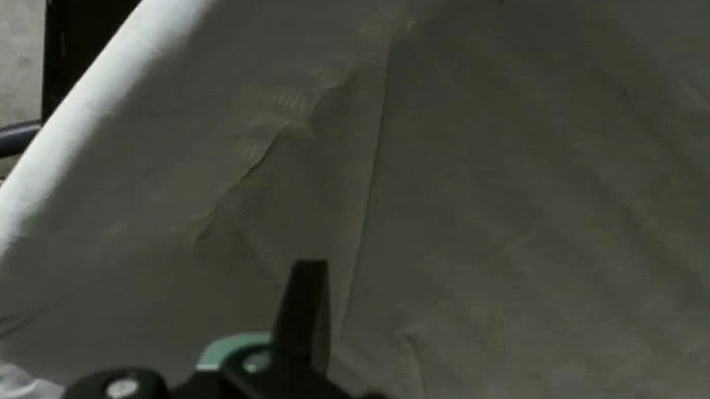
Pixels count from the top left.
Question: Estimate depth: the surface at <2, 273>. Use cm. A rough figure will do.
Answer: The surface at <2, 273> sits 24 cm from the camera.

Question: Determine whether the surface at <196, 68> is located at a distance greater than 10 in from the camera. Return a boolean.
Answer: false

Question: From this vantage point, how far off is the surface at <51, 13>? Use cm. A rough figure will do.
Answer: Along the camera's viewing axis, the surface at <51, 13> is 39 cm out.

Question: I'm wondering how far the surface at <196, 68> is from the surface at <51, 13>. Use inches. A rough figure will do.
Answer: Going straight from the surface at <51, 13> to the surface at <196, 68> covers 8 in.

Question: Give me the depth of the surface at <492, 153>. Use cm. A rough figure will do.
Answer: The surface at <492, 153> has a depth from the camera of 29 cm.

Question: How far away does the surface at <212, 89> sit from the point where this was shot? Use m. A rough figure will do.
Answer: The camera is separated from the surface at <212, 89> by 0.23 m.

